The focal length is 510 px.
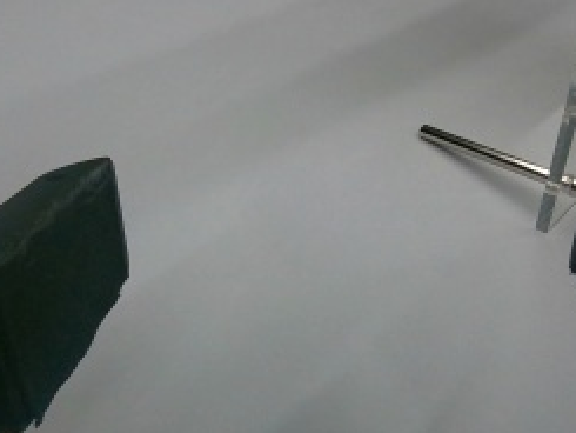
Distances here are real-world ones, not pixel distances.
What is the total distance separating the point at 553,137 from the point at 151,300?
0.19m

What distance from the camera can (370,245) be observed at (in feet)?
0.59

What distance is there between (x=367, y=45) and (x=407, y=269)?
16.6cm

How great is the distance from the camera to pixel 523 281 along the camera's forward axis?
171 mm

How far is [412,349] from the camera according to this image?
151 mm

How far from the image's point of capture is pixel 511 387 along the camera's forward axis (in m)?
0.14

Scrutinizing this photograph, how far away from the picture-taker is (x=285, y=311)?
0.522 ft

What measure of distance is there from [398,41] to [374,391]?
222 mm

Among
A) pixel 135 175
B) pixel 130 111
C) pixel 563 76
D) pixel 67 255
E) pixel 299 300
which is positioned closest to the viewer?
pixel 67 255

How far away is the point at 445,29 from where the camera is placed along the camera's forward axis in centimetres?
31.3

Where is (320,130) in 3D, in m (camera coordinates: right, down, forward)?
(0.015, -0.039, 0.229)

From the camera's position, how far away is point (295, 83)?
25.7 centimetres

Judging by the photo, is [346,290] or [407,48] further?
[407,48]

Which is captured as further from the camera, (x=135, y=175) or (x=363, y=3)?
(x=363, y=3)

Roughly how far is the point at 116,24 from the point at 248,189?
161mm

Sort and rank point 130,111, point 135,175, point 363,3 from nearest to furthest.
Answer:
point 135,175, point 130,111, point 363,3

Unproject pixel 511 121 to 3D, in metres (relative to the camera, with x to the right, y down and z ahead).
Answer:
(0.109, -0.046, 0.241)

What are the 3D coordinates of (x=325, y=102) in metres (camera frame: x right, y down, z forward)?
(0.018, -0.056, 0.246)

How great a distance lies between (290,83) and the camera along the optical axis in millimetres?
257

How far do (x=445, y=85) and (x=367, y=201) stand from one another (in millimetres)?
105

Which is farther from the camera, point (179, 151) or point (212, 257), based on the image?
point (179, 151)

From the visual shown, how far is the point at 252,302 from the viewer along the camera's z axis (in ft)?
0.53

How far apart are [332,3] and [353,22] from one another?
29 mm
